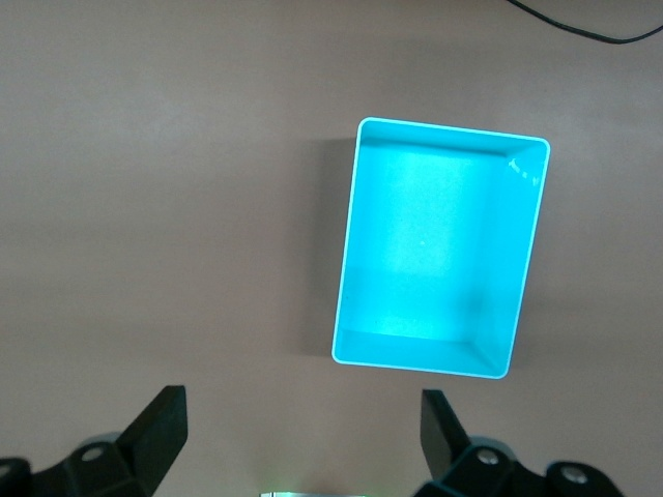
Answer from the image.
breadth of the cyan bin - 0.258 m
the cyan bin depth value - 0.615 m
